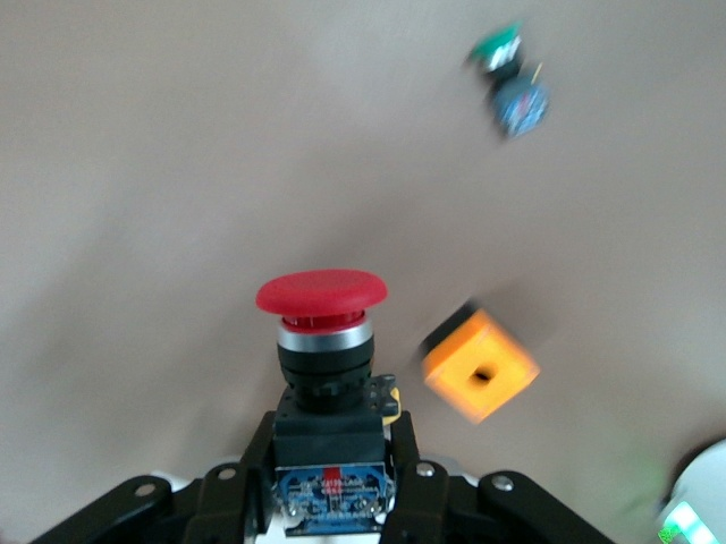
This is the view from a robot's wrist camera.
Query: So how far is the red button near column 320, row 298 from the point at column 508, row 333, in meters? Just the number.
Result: 0.386
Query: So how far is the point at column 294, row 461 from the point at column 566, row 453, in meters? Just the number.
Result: 0.512
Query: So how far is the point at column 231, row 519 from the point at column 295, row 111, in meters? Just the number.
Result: 0.361
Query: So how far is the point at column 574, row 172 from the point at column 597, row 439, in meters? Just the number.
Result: 0.329
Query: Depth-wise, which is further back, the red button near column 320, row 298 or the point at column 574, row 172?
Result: point at column 574, row 172
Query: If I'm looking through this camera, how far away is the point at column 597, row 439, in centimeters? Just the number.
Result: 52.7
